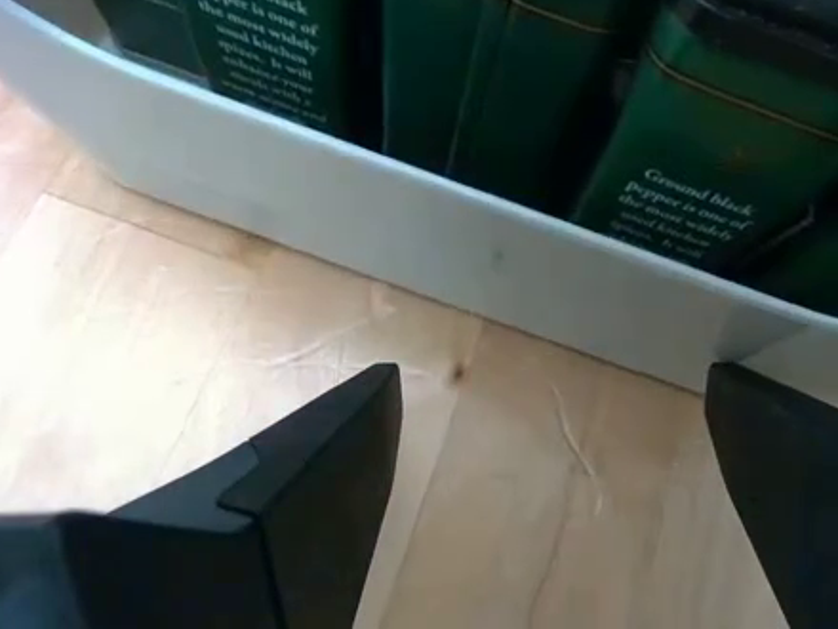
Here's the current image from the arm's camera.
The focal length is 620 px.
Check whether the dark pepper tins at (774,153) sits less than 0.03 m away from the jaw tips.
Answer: no
